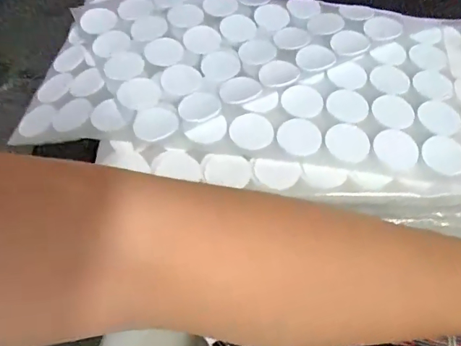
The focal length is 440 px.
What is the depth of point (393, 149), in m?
0.273
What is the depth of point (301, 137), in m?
0.277
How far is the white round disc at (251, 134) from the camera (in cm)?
28.0
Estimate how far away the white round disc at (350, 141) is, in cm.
27.7
